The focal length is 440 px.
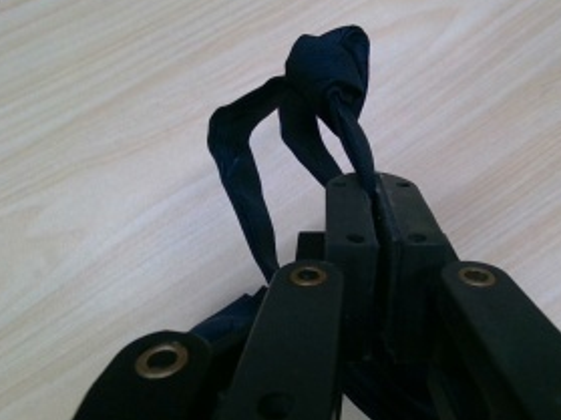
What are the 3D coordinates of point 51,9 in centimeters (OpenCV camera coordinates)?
(-11.4, -10.2, 23.5)

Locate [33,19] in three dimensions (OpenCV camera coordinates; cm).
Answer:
(-12.3, -9.6, 23.4)

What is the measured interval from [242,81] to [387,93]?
0.220 feet

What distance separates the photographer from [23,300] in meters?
0.193

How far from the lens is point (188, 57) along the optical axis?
214 millimetres

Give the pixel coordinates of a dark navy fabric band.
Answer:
(328, 73)

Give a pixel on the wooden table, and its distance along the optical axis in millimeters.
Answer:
(95, 171), 204 millimeters

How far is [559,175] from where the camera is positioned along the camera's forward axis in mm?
170

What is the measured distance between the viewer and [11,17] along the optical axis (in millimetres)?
237

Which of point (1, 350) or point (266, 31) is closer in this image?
point (1, 350)

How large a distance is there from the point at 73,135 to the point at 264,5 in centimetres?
10.9

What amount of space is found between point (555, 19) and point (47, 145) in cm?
24.4

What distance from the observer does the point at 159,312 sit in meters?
0.182

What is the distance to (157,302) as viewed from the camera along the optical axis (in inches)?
7.21

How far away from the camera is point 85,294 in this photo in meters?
0.189

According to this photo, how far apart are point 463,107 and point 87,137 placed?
6.71 inches

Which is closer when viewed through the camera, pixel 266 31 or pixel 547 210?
pixel 547 210

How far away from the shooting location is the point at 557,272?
160mm
